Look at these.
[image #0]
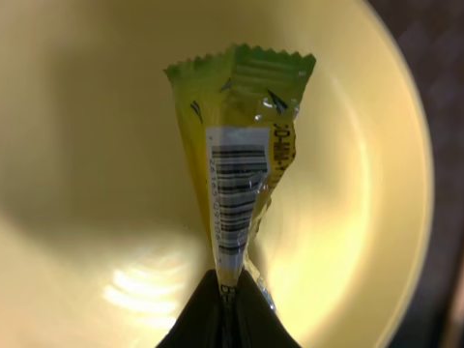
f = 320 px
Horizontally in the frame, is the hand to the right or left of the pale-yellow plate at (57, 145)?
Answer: right
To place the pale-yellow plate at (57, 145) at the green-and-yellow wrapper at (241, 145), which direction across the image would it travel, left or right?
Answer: right
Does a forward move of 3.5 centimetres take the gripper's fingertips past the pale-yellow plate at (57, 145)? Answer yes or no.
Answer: yes
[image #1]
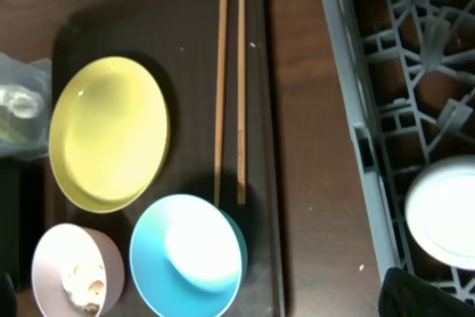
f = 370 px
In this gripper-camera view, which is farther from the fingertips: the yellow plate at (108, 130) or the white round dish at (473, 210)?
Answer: yellow plate
